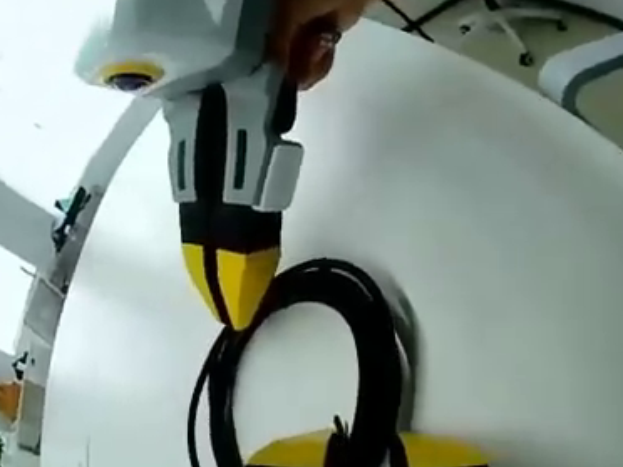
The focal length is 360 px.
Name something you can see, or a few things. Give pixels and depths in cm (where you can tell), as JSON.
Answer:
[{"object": "black cable coil", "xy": [347, 347]}, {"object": "white table", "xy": [598, 280], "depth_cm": 9.6}]

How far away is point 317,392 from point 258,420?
44 millimetres

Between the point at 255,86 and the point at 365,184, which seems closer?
the point at 255,86

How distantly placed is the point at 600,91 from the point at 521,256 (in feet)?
4.608

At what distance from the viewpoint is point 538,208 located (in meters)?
0.127

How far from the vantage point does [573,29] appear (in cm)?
110.0

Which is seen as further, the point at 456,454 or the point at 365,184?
the point at 365,184

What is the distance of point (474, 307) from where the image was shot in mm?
126

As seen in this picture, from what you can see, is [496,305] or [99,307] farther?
[99,307]

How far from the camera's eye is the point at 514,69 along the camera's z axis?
1206 millimetres

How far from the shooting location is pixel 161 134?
3.213ft

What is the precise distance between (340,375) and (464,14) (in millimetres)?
2246

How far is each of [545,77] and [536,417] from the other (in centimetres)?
47.7

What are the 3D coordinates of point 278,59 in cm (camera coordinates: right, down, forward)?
(-1.8, -8.1, 15.0)

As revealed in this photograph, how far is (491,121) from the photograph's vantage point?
16.9 cm

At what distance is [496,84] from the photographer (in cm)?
18.2

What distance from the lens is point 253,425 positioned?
0.172 meters

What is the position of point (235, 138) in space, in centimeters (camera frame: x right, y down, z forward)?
(-3.7, -4.5, 16.0)
